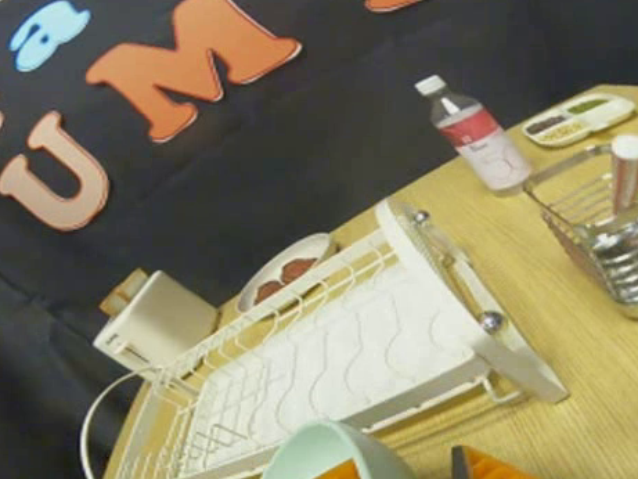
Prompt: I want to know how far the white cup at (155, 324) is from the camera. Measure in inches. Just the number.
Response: 26.6

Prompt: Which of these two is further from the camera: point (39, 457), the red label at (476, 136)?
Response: point (39, 457)

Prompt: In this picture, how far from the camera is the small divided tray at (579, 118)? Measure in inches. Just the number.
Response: 20.1

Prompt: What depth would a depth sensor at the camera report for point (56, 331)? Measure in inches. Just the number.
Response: 39.8

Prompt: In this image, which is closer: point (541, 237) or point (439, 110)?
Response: point (541, 237)

